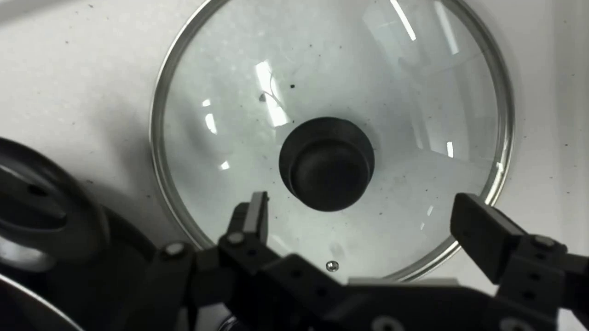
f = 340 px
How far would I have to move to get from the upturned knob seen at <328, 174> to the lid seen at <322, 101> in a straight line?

Approximately 2.5 inches

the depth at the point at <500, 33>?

Approximately 8.5 inches

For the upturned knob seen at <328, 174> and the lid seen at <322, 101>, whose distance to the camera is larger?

The lid

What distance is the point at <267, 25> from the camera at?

Approximately 8.7 inches

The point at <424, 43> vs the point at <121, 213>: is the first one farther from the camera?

No

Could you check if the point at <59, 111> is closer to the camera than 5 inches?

No

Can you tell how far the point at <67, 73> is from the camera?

Approximately 9.5 inches

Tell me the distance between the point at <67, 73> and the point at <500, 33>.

Approximately 11.6 inches

